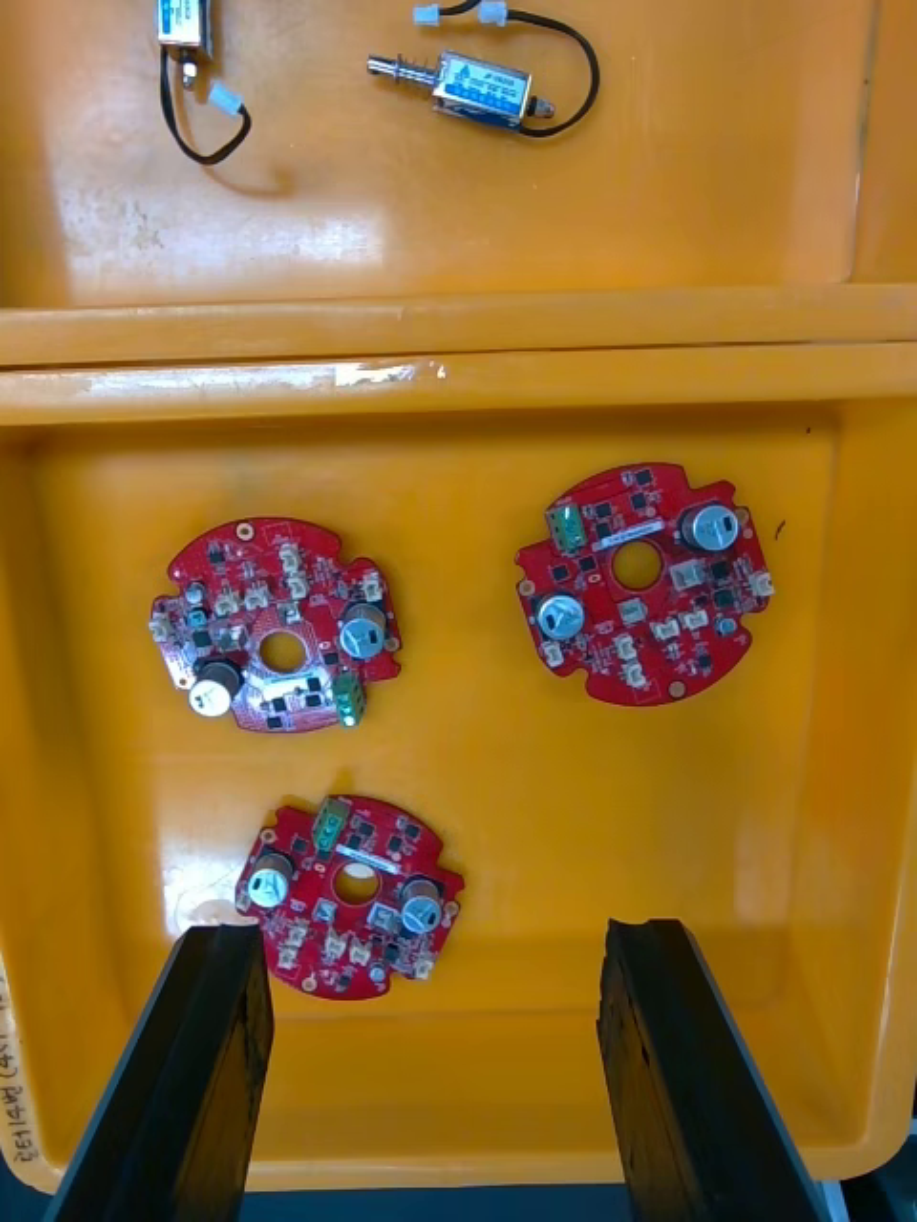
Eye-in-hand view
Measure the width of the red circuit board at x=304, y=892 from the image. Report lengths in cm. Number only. 9.0
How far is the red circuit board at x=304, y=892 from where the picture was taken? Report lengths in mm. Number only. 315
